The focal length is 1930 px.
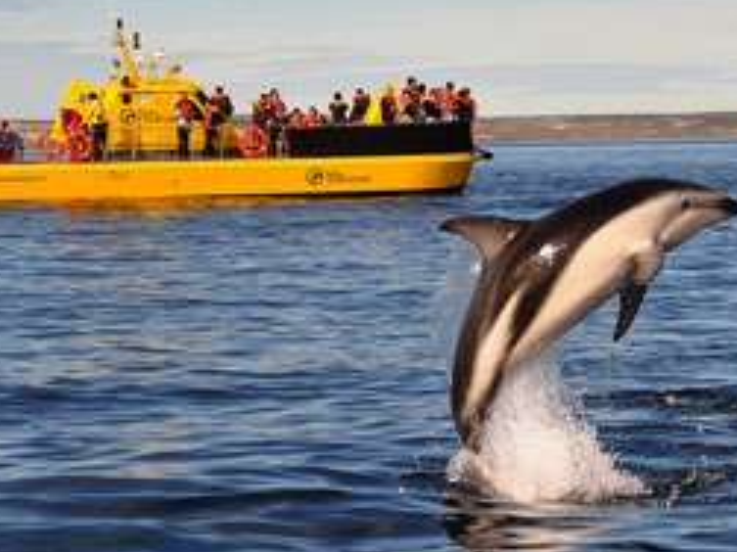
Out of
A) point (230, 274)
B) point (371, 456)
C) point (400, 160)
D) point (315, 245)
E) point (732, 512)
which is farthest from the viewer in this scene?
point (400, 160)

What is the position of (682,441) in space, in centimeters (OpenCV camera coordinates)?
(262, 138, 1624)

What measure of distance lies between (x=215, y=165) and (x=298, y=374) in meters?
42.0

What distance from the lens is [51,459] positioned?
15.6 m

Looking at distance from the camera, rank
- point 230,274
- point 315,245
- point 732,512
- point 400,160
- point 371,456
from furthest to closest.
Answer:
1. point 400,160
2. point 315,245
3. point 230,274
4. point 371,456
5. point 732,512

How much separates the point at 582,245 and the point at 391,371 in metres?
9.66

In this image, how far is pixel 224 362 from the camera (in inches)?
894

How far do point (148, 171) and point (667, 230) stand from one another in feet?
171

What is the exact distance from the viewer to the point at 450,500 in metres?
13.5

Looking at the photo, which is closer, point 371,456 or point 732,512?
point 732,512

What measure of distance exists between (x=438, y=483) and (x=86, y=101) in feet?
170

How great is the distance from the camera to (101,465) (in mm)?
15258

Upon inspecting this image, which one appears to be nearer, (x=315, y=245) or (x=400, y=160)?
(x=315, y=245)

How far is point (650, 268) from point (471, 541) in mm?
2027

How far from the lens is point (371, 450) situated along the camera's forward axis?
52.1 ft

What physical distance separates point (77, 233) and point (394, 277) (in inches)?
694

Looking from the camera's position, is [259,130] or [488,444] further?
[259,130]

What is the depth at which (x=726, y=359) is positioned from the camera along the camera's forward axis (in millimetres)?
22656

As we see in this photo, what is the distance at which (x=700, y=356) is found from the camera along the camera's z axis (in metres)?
23.1

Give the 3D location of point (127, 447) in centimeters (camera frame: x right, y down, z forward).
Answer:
(-203, 144, 1623)

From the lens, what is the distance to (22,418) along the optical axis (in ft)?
59.4

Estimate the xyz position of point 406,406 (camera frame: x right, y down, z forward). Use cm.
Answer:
(37, 126, 1867)

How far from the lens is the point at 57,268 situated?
39698 mm
